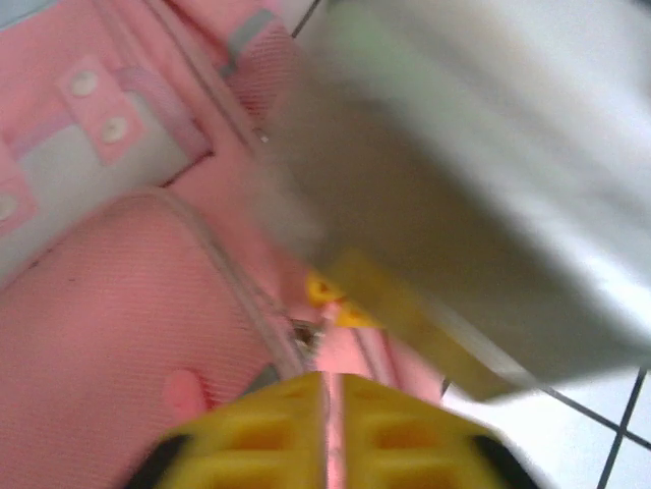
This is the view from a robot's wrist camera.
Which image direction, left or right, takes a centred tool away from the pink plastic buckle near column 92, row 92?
Right
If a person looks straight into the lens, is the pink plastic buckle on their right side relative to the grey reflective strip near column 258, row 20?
Yes
